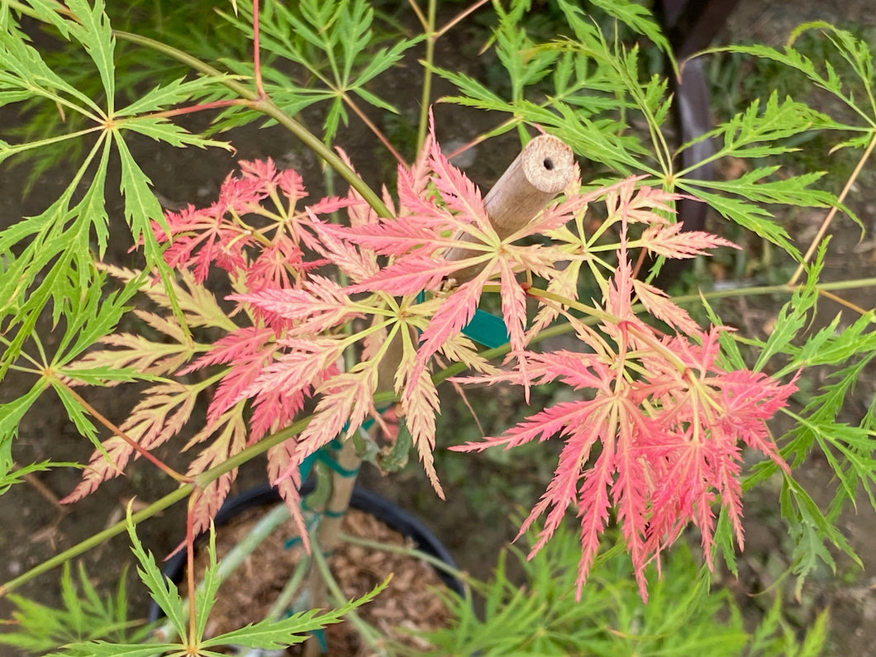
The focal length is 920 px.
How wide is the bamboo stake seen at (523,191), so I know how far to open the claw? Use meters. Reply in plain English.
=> The width of the bamboo stake seen at (523,191) is 0.016 m.
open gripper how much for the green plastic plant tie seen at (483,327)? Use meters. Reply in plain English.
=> The breadth of the green plastic plant tie seen at (483,327) is about 0.011 m.
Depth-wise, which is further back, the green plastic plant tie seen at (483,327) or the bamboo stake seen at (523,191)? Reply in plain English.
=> As for the green plastic plant tie seen at (483,327) and the bamboo stake seen at (523,191), the farther away is the green plastic plant tie.
